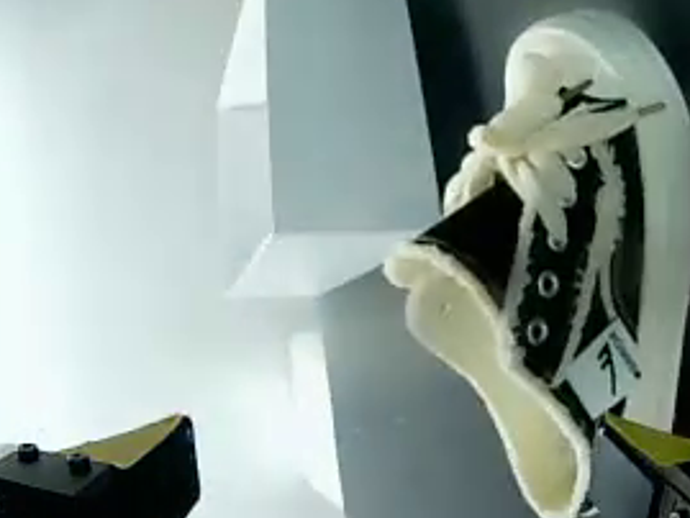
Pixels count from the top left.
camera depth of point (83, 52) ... 1.6 metres
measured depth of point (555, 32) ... 0.2 metres
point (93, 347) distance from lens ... 1.5 metres
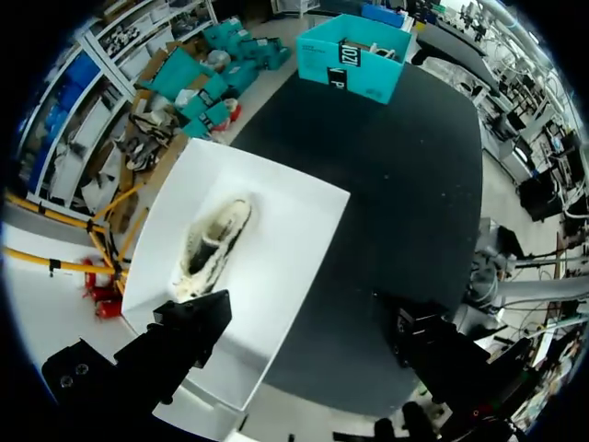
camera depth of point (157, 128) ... 1.1 metres
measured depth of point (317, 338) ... 0.3 metres
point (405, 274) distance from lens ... 0.4 metres
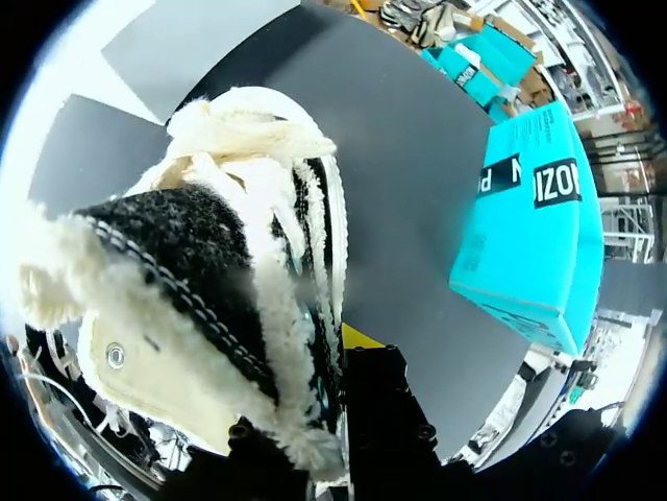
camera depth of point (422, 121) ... 0.2 metres
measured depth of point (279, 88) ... 0.2 metres
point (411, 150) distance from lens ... 0.2 metres
